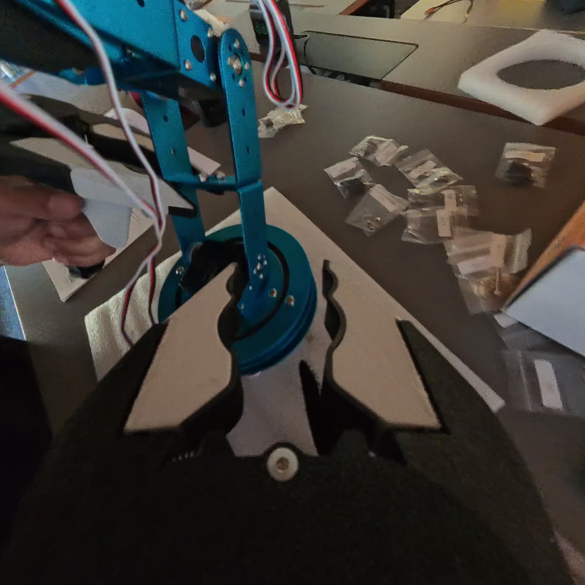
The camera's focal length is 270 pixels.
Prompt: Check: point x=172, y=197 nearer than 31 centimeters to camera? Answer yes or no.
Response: yes

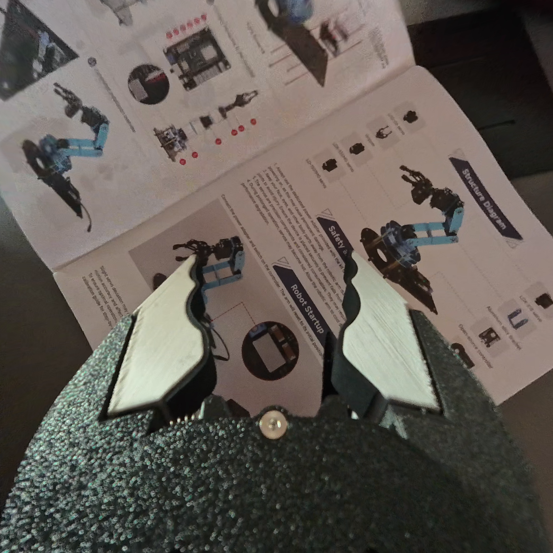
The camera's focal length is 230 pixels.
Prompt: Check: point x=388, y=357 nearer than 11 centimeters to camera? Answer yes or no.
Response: yes

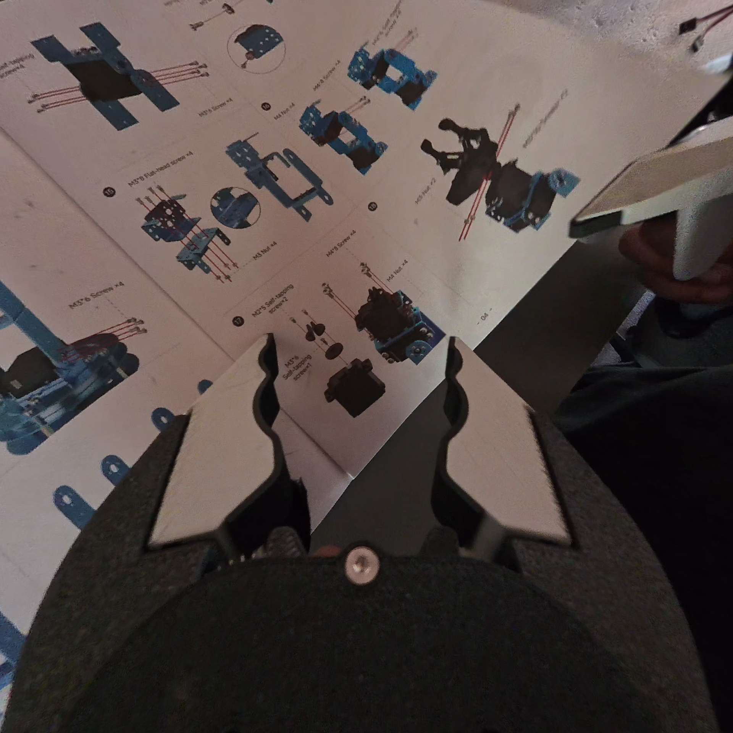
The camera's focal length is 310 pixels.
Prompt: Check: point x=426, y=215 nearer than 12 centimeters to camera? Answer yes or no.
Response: no

